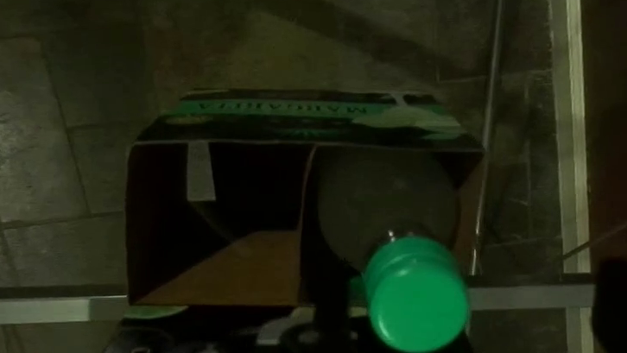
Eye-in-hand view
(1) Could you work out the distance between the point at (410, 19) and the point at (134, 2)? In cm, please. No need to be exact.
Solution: 45
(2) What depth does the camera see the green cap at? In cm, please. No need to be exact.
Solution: 16
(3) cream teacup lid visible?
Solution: No
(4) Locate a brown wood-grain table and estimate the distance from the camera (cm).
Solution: No brown wood-grain table in view
